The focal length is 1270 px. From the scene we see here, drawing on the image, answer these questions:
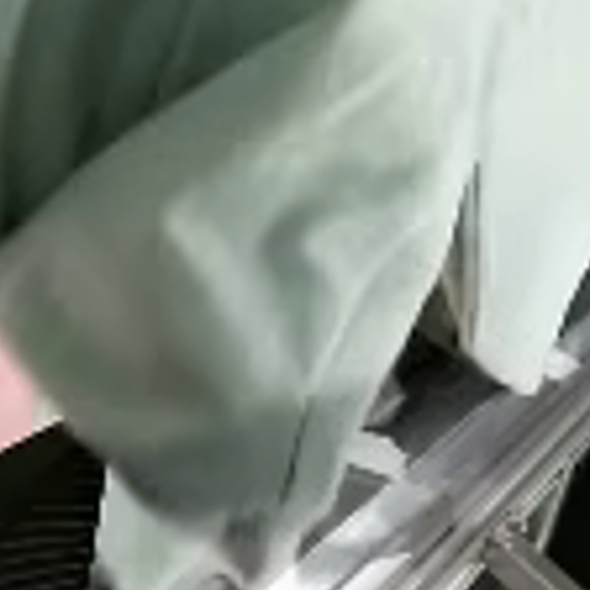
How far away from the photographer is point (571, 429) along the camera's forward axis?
0.764 metres

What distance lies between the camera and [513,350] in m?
0.552

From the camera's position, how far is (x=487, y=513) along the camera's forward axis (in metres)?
0.664

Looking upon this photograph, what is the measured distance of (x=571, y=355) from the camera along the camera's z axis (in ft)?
2.395

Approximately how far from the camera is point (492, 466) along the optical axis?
0.676 m

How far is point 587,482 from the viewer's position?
78.4 cm

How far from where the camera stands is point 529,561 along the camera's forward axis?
0.634 metres

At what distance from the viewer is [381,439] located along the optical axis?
0.489m

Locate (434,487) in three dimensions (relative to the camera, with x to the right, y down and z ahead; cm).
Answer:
(6.4, 8.9, 58.3)

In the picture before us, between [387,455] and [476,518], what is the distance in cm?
17.6

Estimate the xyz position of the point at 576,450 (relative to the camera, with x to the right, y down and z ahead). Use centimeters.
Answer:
(16.9, 9.4, 75.5)

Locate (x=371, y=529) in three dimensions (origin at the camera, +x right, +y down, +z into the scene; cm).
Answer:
(3.2, 9.7, 52.5)

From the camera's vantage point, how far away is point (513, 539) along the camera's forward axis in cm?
64.9
